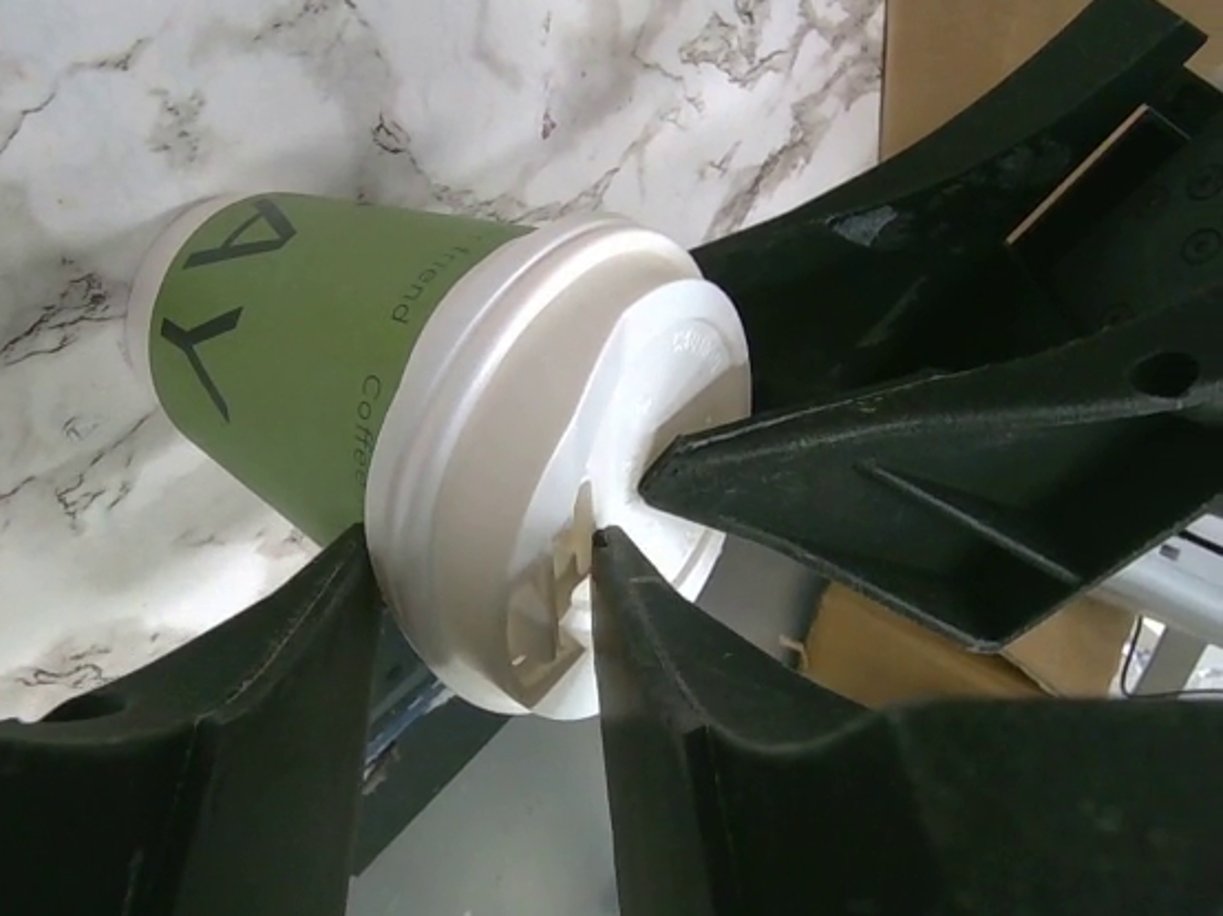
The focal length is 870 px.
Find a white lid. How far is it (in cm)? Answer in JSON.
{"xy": [588, 347], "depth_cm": 12.9}
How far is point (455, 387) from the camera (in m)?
0.125
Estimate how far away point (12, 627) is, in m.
0.200
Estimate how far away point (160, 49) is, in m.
0.178
